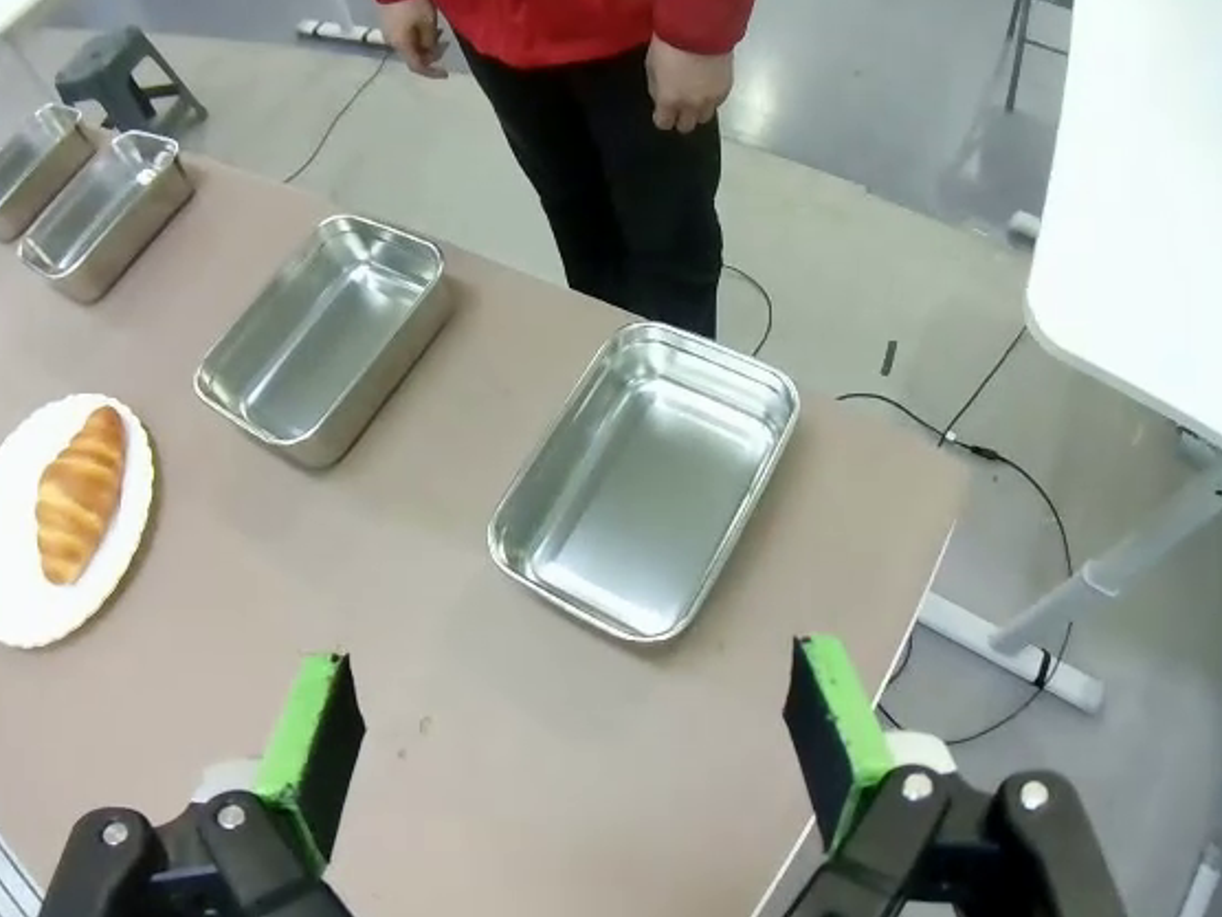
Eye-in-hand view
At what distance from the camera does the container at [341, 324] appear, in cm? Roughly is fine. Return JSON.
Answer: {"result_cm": 61}
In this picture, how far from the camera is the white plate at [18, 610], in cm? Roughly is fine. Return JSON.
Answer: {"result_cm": 53}
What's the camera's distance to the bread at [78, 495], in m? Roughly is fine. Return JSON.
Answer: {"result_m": 0.53}
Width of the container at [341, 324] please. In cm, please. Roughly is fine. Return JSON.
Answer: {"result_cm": 19}
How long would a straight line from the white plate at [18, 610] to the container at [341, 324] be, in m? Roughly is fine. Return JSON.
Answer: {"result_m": 0.35}
